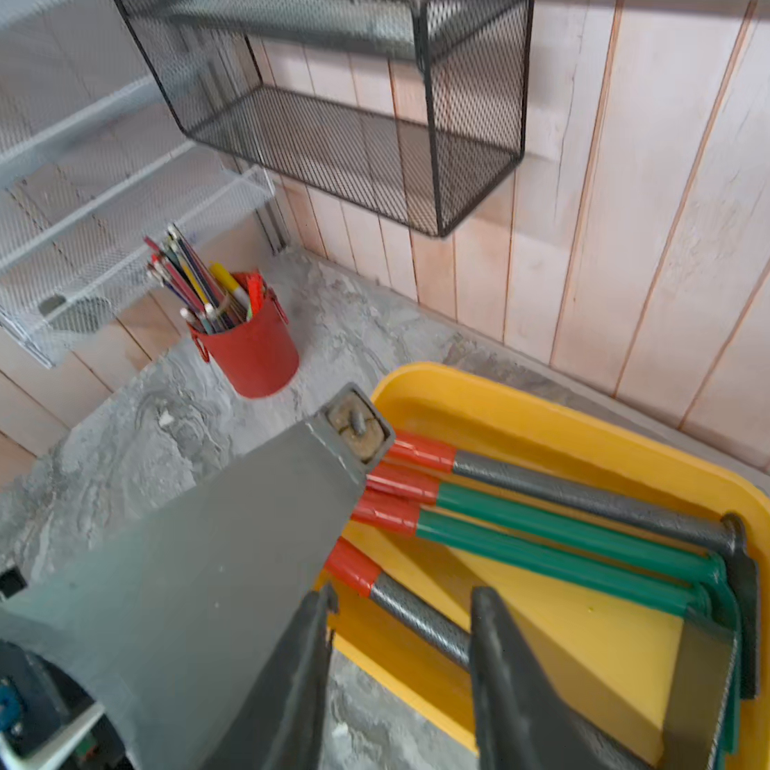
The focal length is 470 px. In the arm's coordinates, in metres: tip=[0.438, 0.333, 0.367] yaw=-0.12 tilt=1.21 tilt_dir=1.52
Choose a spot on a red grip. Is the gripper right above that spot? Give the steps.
Red grip: at (349, 564)
Going straight down, the gripper lands at: (483, 759)
Gap right in the image ~ -0.091 m
Gap up in the image ~ 0.108 m
Image right, in the arm's axes = (cos(yaw), sin(yaw)) = (cos(-0.12), sin(-0.12)) = (0.993, -0.120)
Image up, in the arm's axes = (-sin(yaw), cos(yaw)) = (0.120, 0.993)
Move = gap right * image right + gap up * image up = -0.091 * (0.993, -0.120) + 0.108 * (0.120, 0.993) = (-0.077, 0.118) m
New position = tip + move = (0.438, 0.333) + (-0.077, 0.118) = (0.361, 0.451) m
Distance to move = sqrt((-0.077)**2 + 0.118**2) = 0.141 m
Lined up (within 0.02 m)? 0.141 >= 0.02, so no
